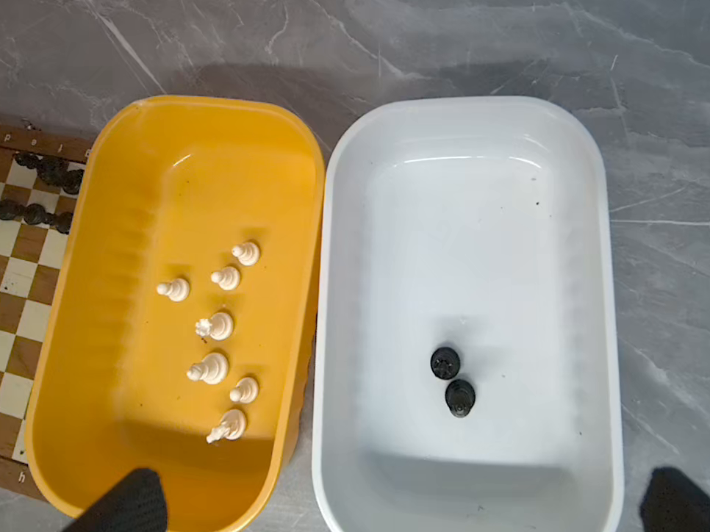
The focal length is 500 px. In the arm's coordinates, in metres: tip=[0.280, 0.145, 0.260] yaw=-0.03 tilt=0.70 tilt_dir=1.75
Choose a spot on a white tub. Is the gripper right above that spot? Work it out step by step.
White tub: pixel (464, 250)
Spot straight below the gripper: (457, 375)
Offset right in the picture ≈ 0.006 m
Offset up in the picture ≈ 0.077 m
Picture right, in the arm's axes = (cos(yaw), sin(yaw)) = (cos(-0.03), sin(-0.03)) = (1.000, -0.030)
Picture up, in the arm's axes = (-sin(yaw), cos(yaw)) = (0.030, 1.000)
Move = offset right × picture right + offset up × picture up = 0.006 × (1.000, -0.030) + 0.077 × (0.030, 1.000) = (0.008, 0.077) m
Goal = tip + move = (0.280, 0.145) + (0.008, 0.077) = (0.288, 0.222) m
Length of the move = √(0.008² + 0.077²) = 0.077 m
Lined up (within 0.02 m)? 0.077 ≥ 0.02, so no
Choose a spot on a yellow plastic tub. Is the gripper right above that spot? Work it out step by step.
Yellow plastic tub: pixel (205, 174)
Spot straight below the gripper: (457, 375)
Offset right in the picture ≈ -0.191 m
Offset up in the picture ≈ 0.137 m
Picture right, in the arm's axes = (cos(yaw), sin(yaw)) = (cos(-0.03), sin(-0.03)) = (1.000, -0.030)
Picture up, in the arm's axes = (-sin(yaw), cos(yaw)) = (0.030, 1.000)
Move = offset right × picture right + offset up × picture up = -0.191 × (1.000, -0.030) + 0.137 × (0.030, 1.000) = (-0.187, 0.143) m
Goal = tip + move = (0.280, 0.145) + (-0.187, 0.143) = (0.093, 0.288) m
Length of the move = √((-0.187)² + 0.143²) = 0.235 m
Lined up (within 0.02 m)? 0.235 ≥ 0.02, so no
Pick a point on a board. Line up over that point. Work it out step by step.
Board: pixel (4, 256)
Spot straight below the gripper: (457, 375)
Offset right in the picture ≈ -0.345 m
Offset up in the picture ≈ 0.079 m
Picture right, in the arm's axes = (cos(yaw), sin(yaw)) = (cos(-0.03), sin(-0.03)) = (1.000, -0.030)
Picture up, in the arm's axes = (-sin(yaw), cos(yaw)) = (0.030, 1.000)
Move = offset right × picture right + offset up × picture up = -0.345 × (1.000, -0.030) + 0.079 × (0.030, 1.000) = (-0.343, 0.089) m
Goal = tip + move = (0.280, 0.145) + (-0.343, 0.089) = (-0.063, 0.234) m
Length of the move = √((-0.343)² + 0.089²) = 0.354 m
Lined up already (within 0.02 m)? 0.354 ≥ 0.02, so no
